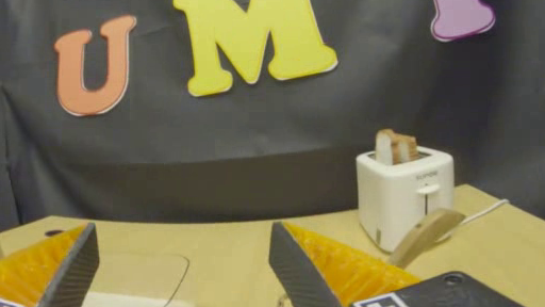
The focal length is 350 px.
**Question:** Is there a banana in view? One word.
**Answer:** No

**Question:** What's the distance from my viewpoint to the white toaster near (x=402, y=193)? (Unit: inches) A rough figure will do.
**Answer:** 19 in

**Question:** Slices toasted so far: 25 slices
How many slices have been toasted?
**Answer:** So far, 25 slices have been toasted.

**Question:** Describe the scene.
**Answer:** A white toaster with bread sticking out of its top stands on a light wooden table, with a wooden object in front of it. Behind the table hangs a dark cloth with large colorful letters on it. Gripper fingers with orange inner surfaces show at the bottom of the view.

